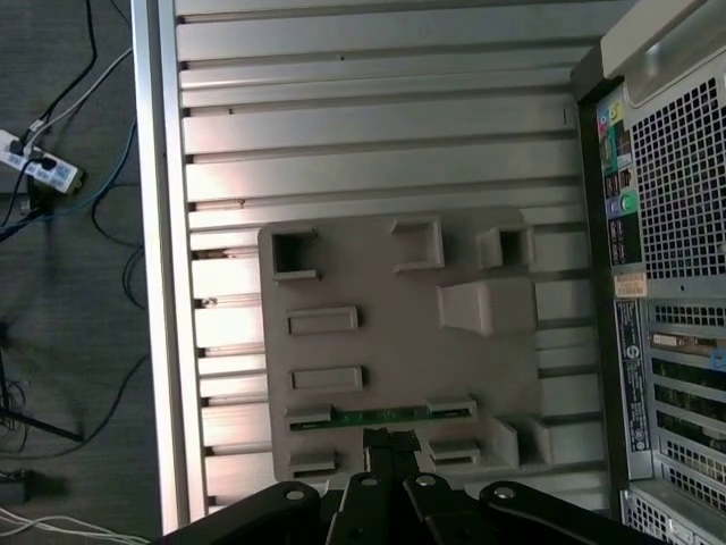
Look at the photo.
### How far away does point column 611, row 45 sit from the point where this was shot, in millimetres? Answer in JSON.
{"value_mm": 310}

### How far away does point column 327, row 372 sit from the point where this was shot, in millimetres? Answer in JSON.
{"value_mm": 348}

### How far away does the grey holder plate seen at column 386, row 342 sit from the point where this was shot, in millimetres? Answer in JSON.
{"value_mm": 359}

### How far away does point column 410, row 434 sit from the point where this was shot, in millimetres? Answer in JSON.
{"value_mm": 157}

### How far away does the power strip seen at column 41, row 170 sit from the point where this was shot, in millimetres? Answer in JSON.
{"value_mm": 1156}

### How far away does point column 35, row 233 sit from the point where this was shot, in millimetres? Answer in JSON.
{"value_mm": 1185}

